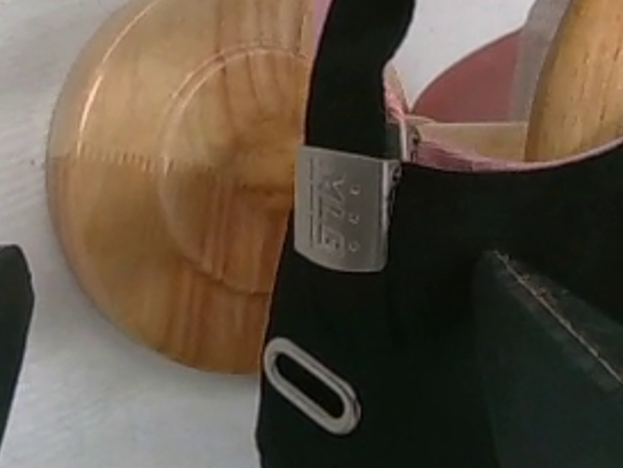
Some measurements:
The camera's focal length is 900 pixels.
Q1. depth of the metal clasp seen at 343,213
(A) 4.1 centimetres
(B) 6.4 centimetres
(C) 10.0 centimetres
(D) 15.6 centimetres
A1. (D) 15.6 centimetres

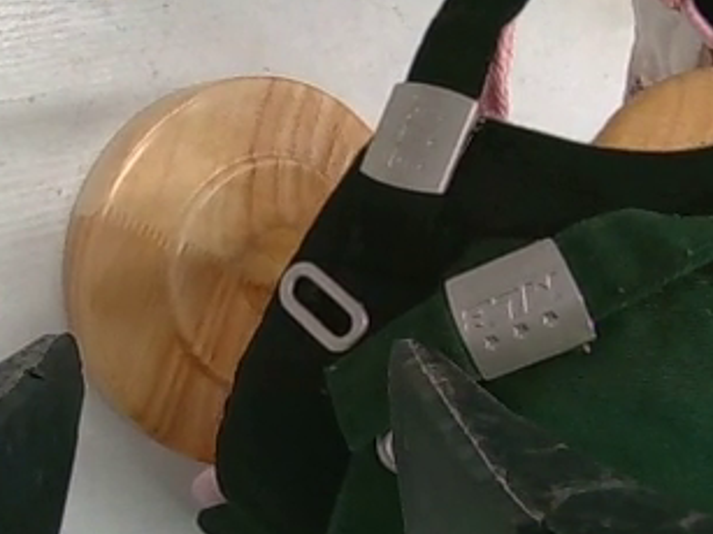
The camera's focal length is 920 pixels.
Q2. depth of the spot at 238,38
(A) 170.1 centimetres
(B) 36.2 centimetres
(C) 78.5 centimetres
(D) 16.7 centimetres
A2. (B) 36.2 centimetres

